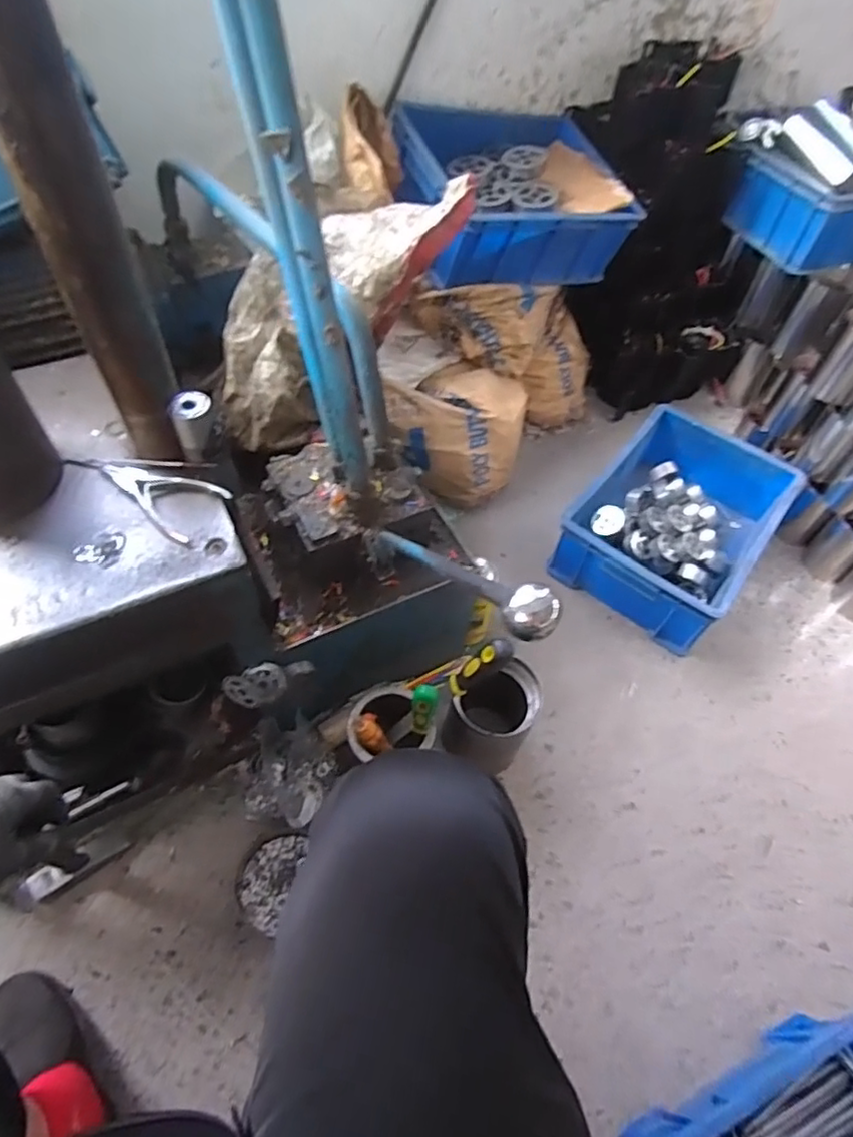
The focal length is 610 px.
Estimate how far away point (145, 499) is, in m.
0.600
